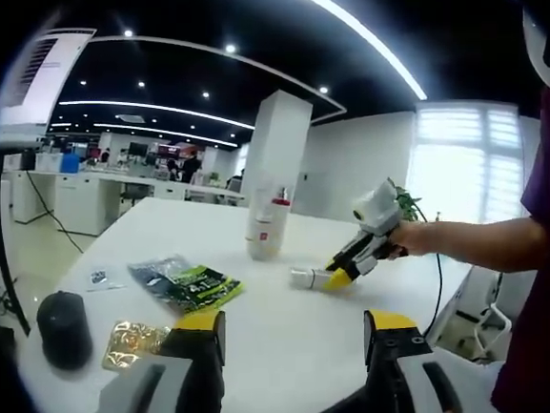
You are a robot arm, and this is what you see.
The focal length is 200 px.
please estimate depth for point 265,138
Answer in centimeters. 295.6 centimeters
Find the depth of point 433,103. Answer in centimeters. 186.5 centimeters
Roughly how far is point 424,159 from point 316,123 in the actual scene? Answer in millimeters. 2451 millimeters
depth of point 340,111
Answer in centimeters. 318.0 centimeters
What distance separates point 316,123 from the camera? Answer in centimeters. 392.9 centimeters
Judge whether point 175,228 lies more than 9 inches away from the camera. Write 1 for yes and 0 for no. 1
